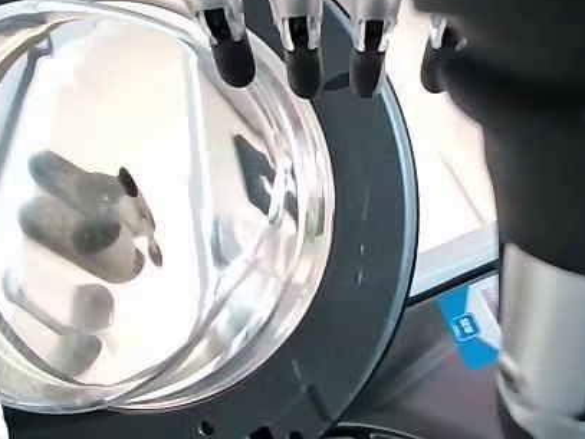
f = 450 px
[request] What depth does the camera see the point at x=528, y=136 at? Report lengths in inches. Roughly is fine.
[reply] 2 inches
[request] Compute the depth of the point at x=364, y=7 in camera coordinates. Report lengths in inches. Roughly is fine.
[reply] 6 inches
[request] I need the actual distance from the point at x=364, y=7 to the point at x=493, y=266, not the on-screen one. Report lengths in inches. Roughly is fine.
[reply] 11 inches
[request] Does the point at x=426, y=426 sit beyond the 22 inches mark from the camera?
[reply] no
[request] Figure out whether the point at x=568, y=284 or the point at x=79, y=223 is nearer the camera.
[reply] the point at x=568, y=284
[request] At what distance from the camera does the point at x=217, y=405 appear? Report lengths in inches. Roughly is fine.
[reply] 13 inches
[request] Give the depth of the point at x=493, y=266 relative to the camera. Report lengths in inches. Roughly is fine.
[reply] 14 inches
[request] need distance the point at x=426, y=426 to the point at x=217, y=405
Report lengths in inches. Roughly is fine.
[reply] 6 inches
